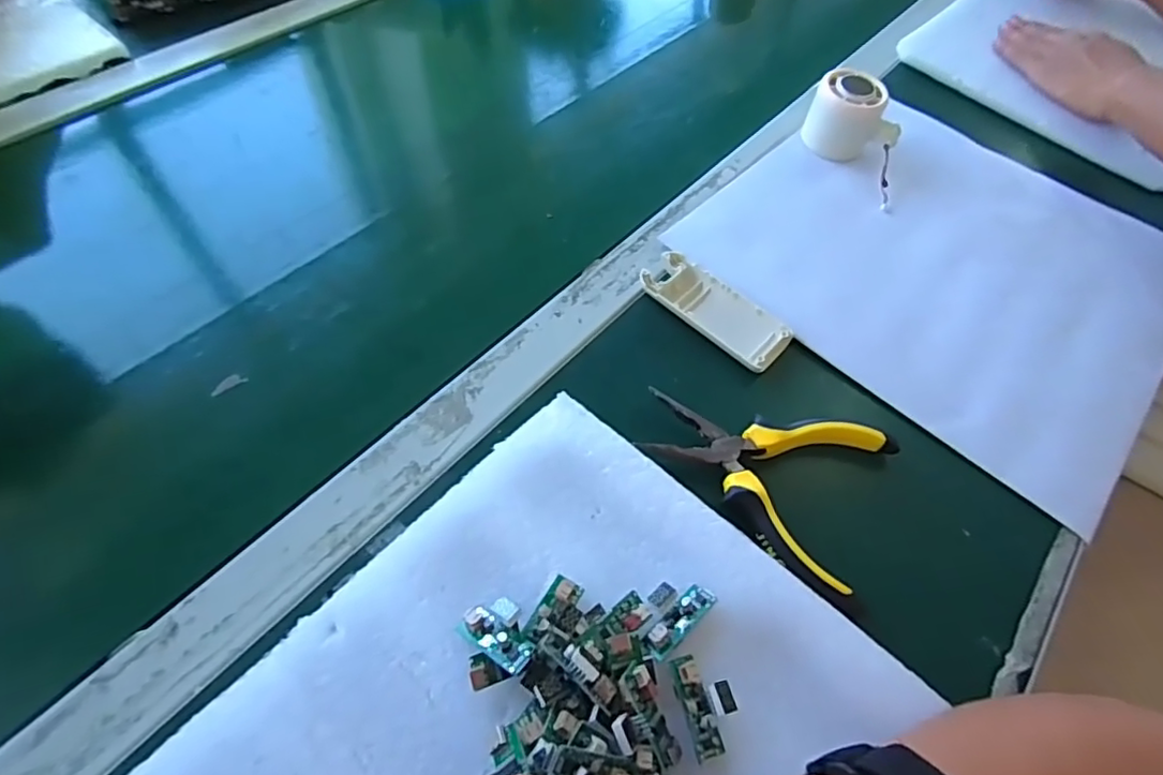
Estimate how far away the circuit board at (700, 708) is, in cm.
26.7
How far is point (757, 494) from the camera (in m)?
0.340
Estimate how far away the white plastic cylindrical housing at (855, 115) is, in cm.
52.5
